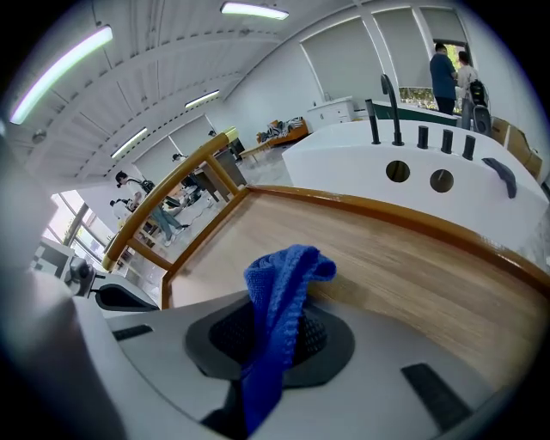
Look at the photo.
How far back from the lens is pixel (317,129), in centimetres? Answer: The depth is 270.7 centimetres.
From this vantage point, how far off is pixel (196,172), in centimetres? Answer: Maybe 189.4 centimetres.
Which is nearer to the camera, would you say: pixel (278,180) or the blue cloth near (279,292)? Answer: That's the blue cloth near (279,292).
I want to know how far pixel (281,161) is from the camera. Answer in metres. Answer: Estimated at 2.658 metres.
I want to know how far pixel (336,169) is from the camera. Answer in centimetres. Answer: Its depth is about 65.8 centimetres.
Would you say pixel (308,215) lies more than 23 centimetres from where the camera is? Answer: no
